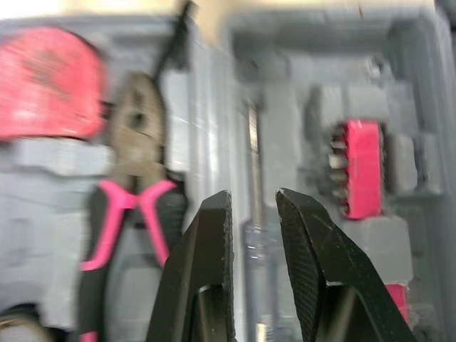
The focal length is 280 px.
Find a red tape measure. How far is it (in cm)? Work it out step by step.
Pixel: (43, 82)
Opposite edges: (52, 27), (52, 136)
Span in pixels = 136 − 27 = 109 px
Real span ≈ 5.6 cm
Depth = focal length × real span ÷ span in pixels = 280 × 5.6 ÷ 109 = 14.4 cm
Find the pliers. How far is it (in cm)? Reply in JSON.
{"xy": [136, 171], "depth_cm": 13.5}
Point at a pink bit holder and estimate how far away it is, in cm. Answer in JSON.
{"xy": [361, 167], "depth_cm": 13.3}
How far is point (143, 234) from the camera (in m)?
0.134
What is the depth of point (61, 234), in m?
0.135
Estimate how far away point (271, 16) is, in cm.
13.9
